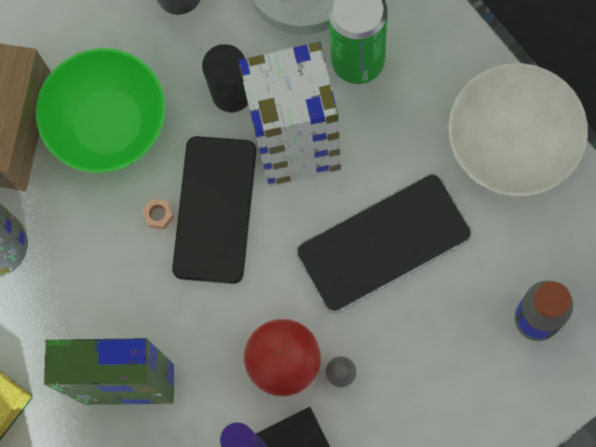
Measured from the camera, the phone near (214, 209) is 1.33 m away.
Taking depth into account, pixel (476, 427) and the phone near (214, 209) are 0.32 m apart.
Judging by eye, the cylinder near (225, 77) is 1.28 m from the camera.
The camera's distance to pixel (476, 427) comes out to 1.28 m.
The distance separating pixel (224, 250) and the bowl near (518, 129) is roughly 0.31 m.
